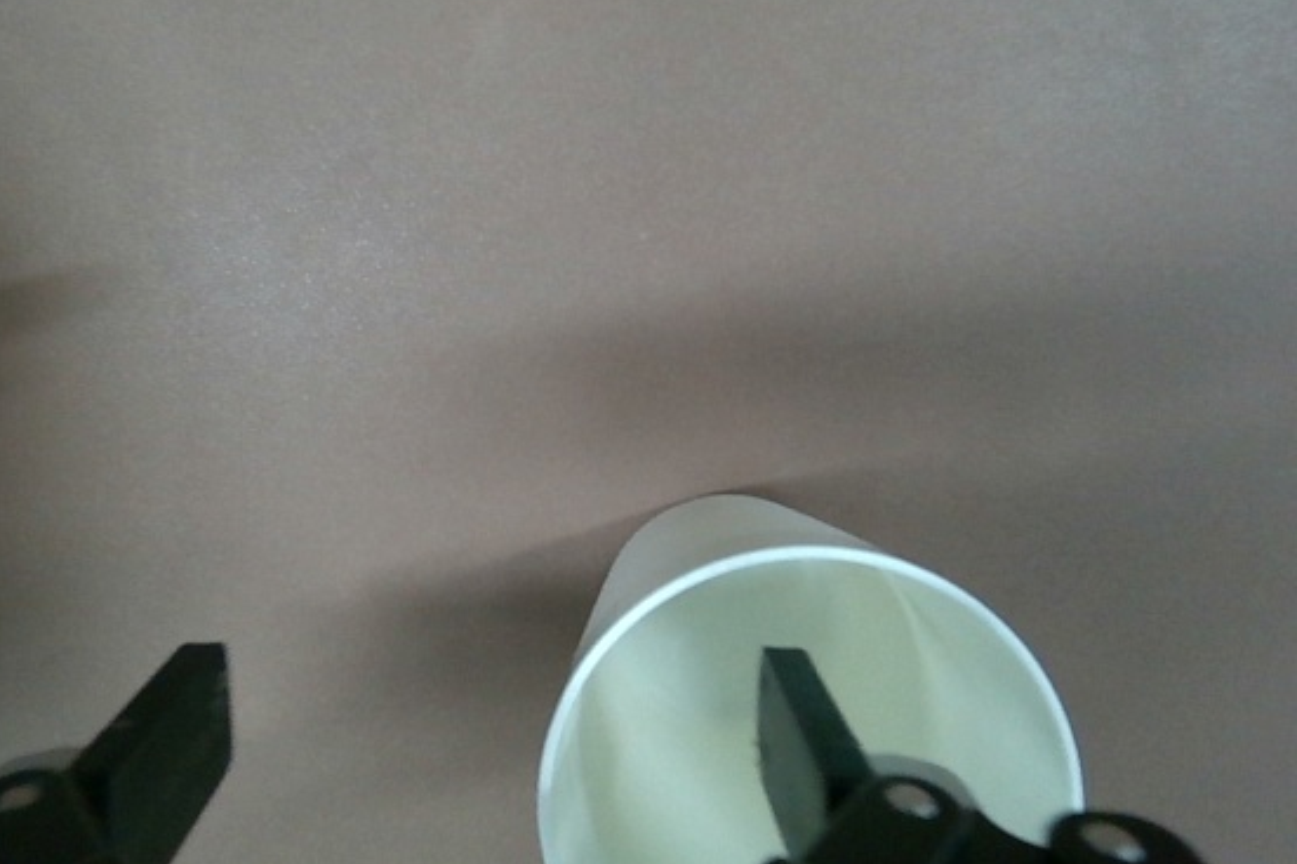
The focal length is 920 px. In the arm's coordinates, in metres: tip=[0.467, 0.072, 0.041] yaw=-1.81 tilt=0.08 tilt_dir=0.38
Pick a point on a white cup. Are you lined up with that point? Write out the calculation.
White cup: pixel (655, 815)
Spot straight below the gripper: (518, 615)
Error right in the picture ≈ 0.029 m
Error up in the picture ≈ -0.032 m
Picture right, in the arm's axes = (cos(yaw), sin(yaw)) = (cos(-1.81), sin(-1.81)) = (-0.237, -0.972)
Picture up, in the arm's axes = (-sin(yaw), cos(yaw)) = (0.972, -0.237)
Move = error right × picture right + error up × picture up = 0.029 × (-0.237, -0.972) + (-0.032) × (0.972, -0.237) = (-0.038, -0.021) m
Target = tip + move = (0.467, 0.072) + (-0.038, -0.021) = (0.429, 0.051) m
Distance to move = √((-0.038)² + (-0.021)²) = 0.043 m
Lined up (within 0.02 m)? 0.043 ≥ 0.02, so no
